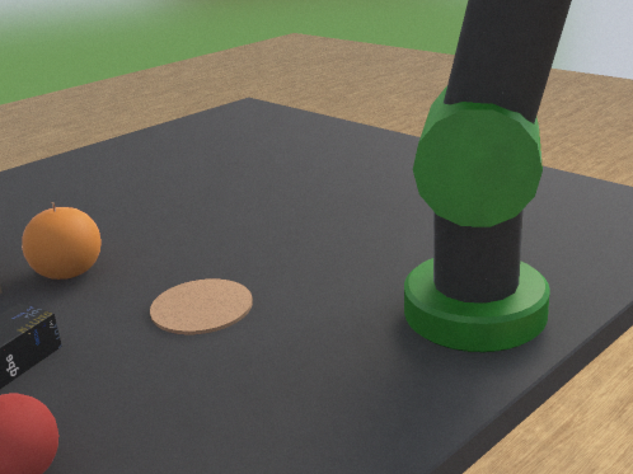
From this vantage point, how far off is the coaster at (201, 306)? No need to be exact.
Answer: Approx. 754 millimeters
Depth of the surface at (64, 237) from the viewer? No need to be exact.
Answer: Approx. 793 millimeters
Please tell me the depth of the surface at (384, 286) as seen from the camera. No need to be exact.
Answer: Approx. 775 millimeters
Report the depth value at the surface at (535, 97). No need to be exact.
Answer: Approx. 597 millimeters
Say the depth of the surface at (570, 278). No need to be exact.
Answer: Approx. 765 millimeters
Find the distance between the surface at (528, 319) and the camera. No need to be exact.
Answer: Approx. 654 millimeters
